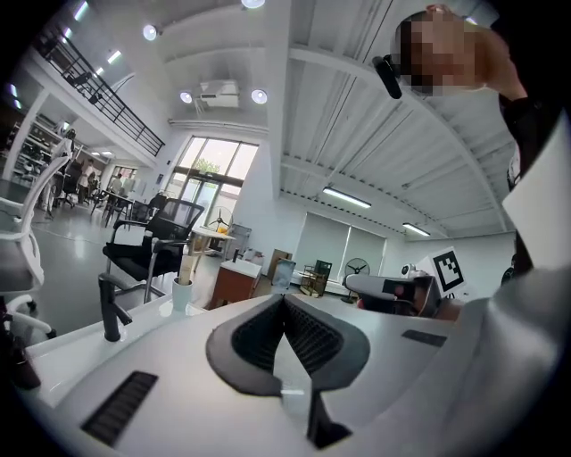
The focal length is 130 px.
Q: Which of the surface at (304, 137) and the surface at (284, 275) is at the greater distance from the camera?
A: the surface at (284, 275)
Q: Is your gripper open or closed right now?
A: Closed or nearly closed
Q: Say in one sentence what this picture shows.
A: A wide-angle view from your gripper over a pale tabletop in a large, bright workspace with office chairs, tall windows and a white beamed ceiling.
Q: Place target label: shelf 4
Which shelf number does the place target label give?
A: Shelf 4
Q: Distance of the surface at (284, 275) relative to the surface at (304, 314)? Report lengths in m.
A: roughly 3.77 metres
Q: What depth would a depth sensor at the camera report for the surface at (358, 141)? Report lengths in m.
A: roughly 1.51 metres
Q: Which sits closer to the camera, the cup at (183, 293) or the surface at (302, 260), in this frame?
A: the cup at (183, 293)
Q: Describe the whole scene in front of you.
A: Your dark gripper fingers are in the foreground, over a pale surface with a light-coloured cup holding some items on the left. Beyond it are office chairs, a standing fan and tall windows in a high-ceilinged room, with a railed upper level and a few people on the left. At the upper right is a person with a pixelated face, and below them is a white panel with a black square marker.
